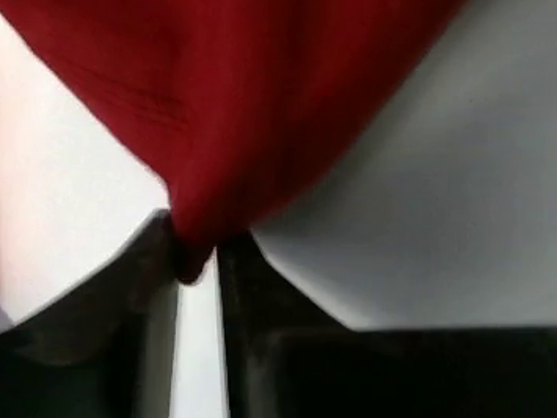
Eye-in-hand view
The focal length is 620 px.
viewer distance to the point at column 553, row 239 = 97 millimeters
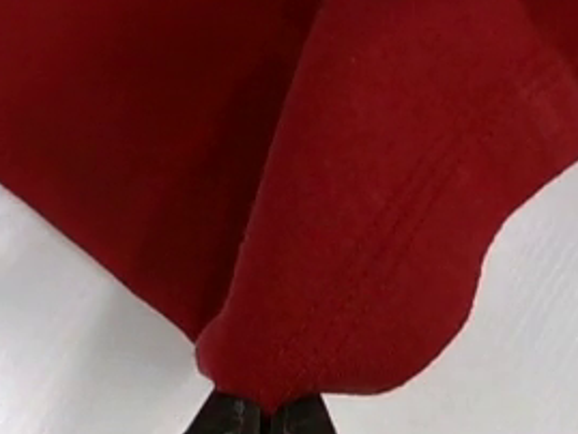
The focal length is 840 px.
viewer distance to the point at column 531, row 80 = 170 millimeters
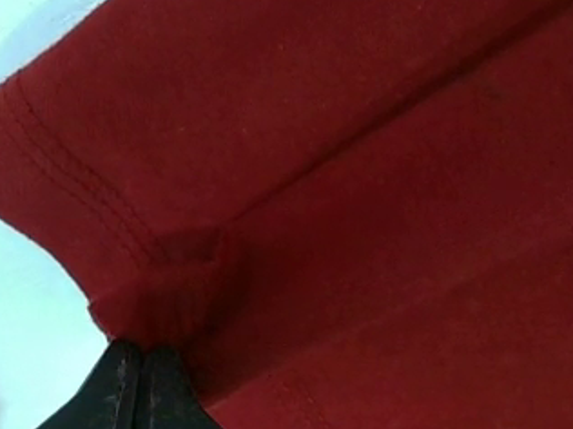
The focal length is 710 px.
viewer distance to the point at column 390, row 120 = 151 millimeters
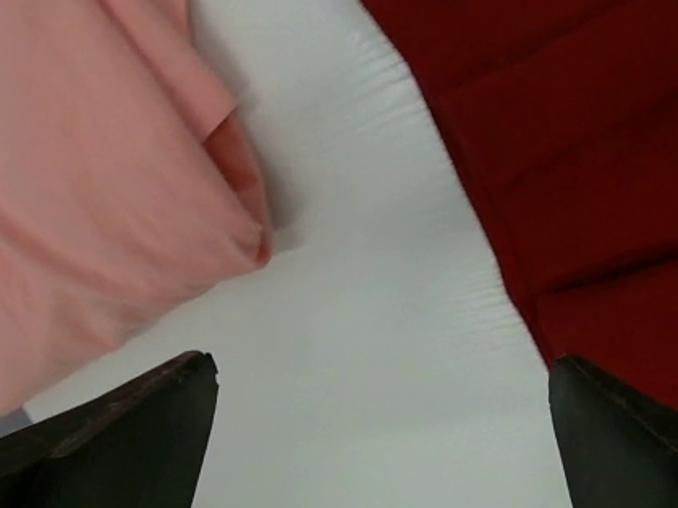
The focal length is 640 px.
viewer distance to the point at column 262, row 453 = 319 millimeters
